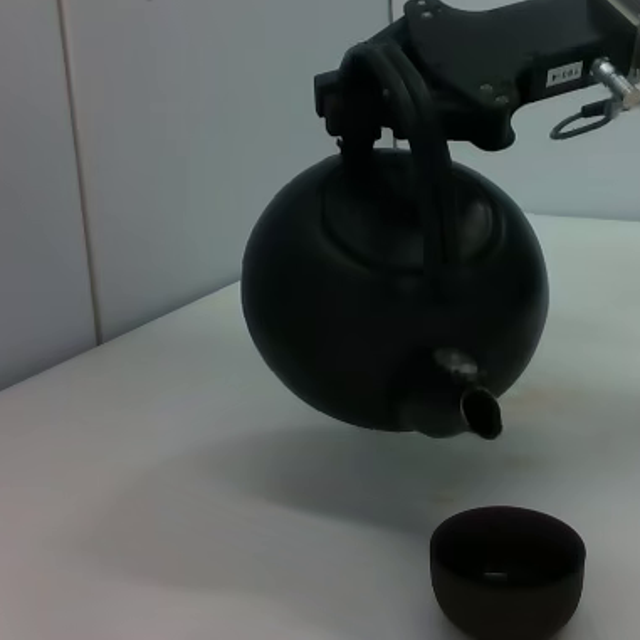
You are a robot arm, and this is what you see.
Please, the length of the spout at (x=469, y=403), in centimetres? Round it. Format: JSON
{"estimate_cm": 4}

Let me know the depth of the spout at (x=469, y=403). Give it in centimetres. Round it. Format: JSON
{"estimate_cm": 37}

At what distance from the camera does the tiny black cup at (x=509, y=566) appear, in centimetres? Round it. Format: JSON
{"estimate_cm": 37}

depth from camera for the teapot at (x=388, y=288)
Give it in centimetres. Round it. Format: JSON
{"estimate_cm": 38}

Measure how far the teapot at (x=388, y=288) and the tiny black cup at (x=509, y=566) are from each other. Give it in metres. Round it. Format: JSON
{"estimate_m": 0.11}

